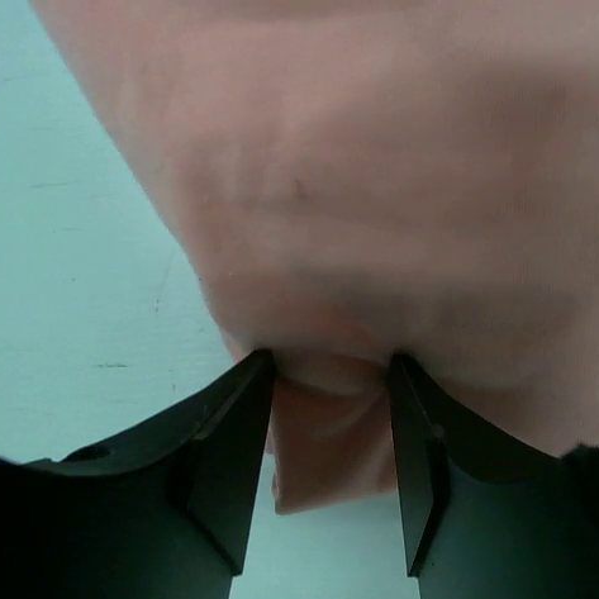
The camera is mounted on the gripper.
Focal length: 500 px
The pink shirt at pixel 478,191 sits 6.5 cm from the gripper's fingertips.
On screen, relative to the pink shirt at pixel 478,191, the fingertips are lower.
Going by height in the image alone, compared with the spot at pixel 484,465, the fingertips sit higher.
